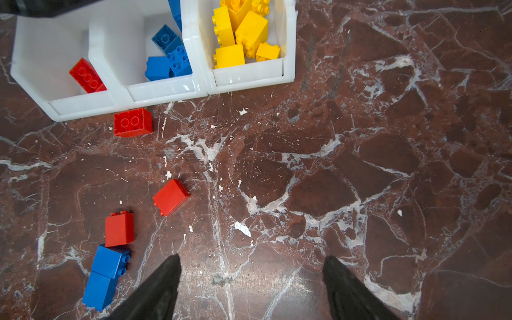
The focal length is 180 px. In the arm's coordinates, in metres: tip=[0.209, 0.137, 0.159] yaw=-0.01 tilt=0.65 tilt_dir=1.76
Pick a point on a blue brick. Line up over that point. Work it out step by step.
Blue brick: pixel (166, 39)
Going straight down, the gripper lands at: (265, 220)
Gap right in the picture ≈ -0.148 m
Gap up in the picture ≈ 0.257 m
Picture right, in the arm's axes = (cos(yaw), sin(yaw)) = (cos(-0.01), sin(-0.01)) = (1.000, -0.010)
Picture up, in the arm's axes = (-sin(yaw), cos(yaw)) = (0.010, 1.000)
Move = gap right × picture right + gap up × picture up = -0.148 × (1.000, -0.010) + 0.257 × (0.010, 1.000) = (-0.145, 0.258) m
Target = tip + move = (0.209, 0.137) + (-0.145, 0.258) = (0.064, 0.395) m
Length of the move = √((-0.145)² + 0.258²) = 0.296 m
Lined up already (within 0.02 m)? 0.296 ≥ 0.02, so no
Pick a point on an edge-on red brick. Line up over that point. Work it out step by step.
Edge-on red brick: pixel (169, 198)
Going straight down, the gripper lands at: (265, 220)
Gap right in the picture ≈ -0.129 m
Gap up in the picture ≈ 0.029 m
Picture right, in the arm's axes = (cos(yaw), sin(yaw)) = (cos(-0.01), sin(-0.01)) = (1.000, -0.010)
Picture up, in the arm's axes = (-sin(yaw), cos(yaw)) = (0.010, 1.000)
Move = gap right × picture right + gap up × picture up = -0.129 × (1.000, -0.010) + 0.029 × (0.010, 1.000) = (-0.129, 0.030) m
Target = tip + move = (0.209, 0.137) + (-0.129, 0.030) = (0.080, 0.167) m
Length of the move = √((-0.129)² + 0.030²) = 0.132 m
Lined up already (within 0.02 m)? 0.132 ≥ 0.02, so no
